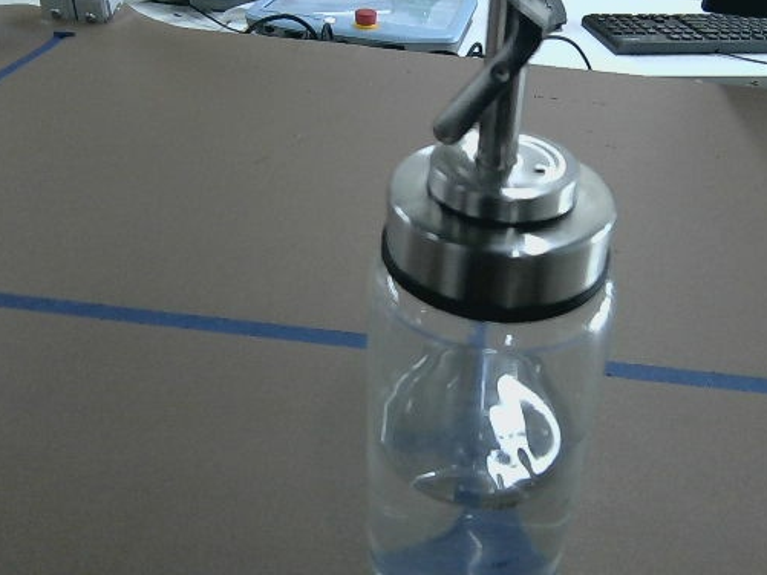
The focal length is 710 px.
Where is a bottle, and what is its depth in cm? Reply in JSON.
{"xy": [493, 288], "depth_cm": 14.1}
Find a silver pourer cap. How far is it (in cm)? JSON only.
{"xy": [496, 234], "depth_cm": 14.2}
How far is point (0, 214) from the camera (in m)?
0.41
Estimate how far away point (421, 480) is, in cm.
17.3
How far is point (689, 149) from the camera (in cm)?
55.9
